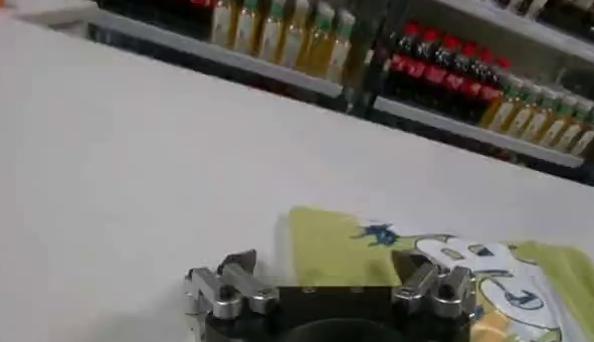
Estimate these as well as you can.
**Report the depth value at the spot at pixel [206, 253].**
It's 22.2 centimeters away.

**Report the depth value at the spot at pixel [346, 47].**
It's 103.0 centimeters away.

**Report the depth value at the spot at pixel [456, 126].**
It's 114.0 centimeters away.

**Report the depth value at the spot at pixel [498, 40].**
It's 132.9 centimeters away.

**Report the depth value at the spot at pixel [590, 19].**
It's 105.2 centimeters away.

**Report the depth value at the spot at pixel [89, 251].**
It's 19.7 centimeters away.

